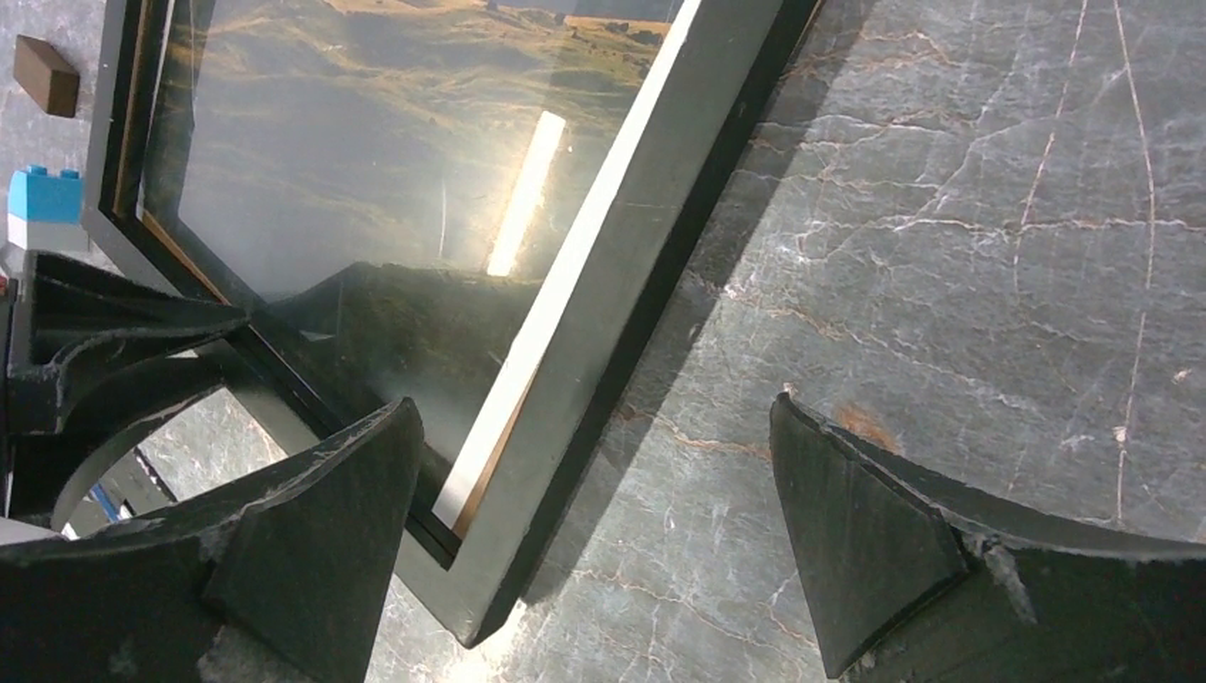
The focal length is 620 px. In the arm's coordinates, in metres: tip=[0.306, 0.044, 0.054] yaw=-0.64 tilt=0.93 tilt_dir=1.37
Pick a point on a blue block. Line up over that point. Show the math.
Blue block: at (43, 195)
Where the gripper would land: (674, 387)
Error right in the picture ≈ -0.428 m
Error up in the picture ≈ 0.094 m
Picture right, in the arm's axes = (cos(yaw), sin(yaw)) = (cos(-0.64), sin(-0.64)) = (0.802, -0.597)
Picture up, in the arm's axes = (-sin(yaw), cos(yaw)) = (0.597, 0.802)
Move = error right × picture right + error up × picture up = -0.428 × (0.802, -0.597) + 0.094 × (0.597, 0.802) = (-0.287, 0.331) m
Target = tip + move = (0.306, 0.044) + (-0.287, 0.331) = (0.019, 0.375) m
Length of the move = √((-0.287)² + 0.331²) = 0.438 m
Already lined up (within 0.02 m)? 0.438 ≥ 0.02, so no
